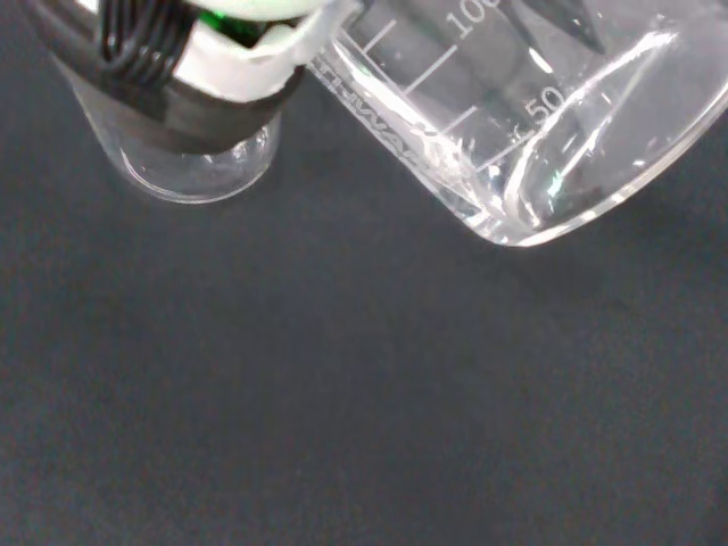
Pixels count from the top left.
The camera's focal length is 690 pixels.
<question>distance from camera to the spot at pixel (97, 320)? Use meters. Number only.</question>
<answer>0.23</answer>
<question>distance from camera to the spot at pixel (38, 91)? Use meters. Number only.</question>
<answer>0.26</answer>
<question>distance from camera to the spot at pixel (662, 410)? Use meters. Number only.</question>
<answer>0.24</answer>
